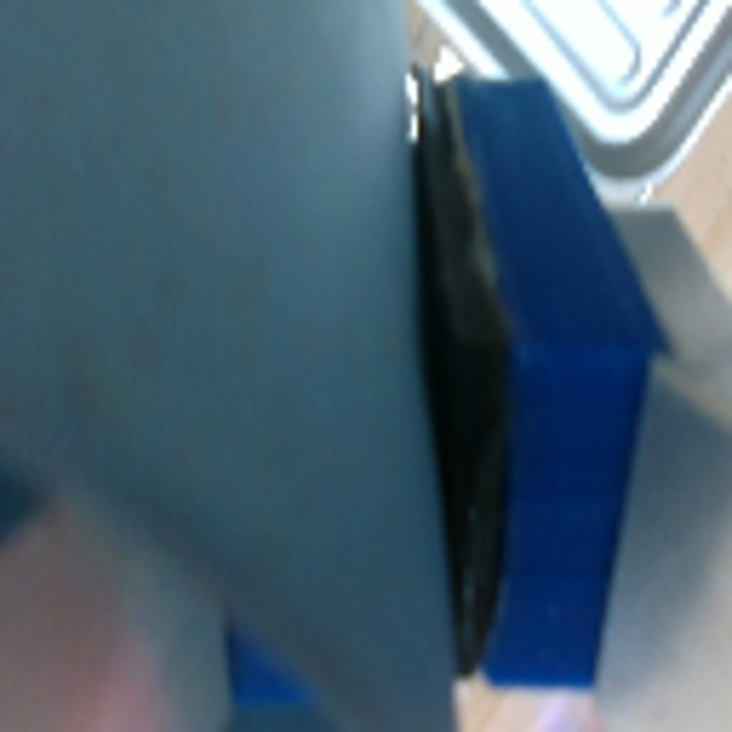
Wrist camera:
1. Check: the spot at (706,203) nearer than 800 mm to camera?
yes
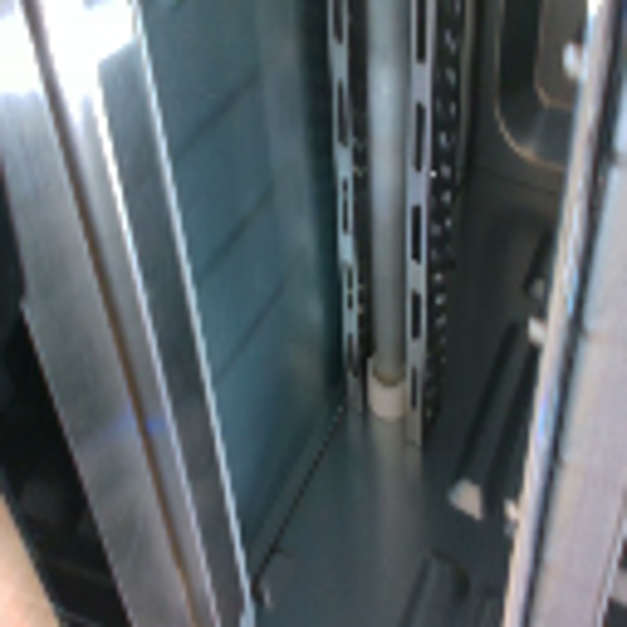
2. Check: the spot at (423,168) nearer than 250 mm to camera?
yes
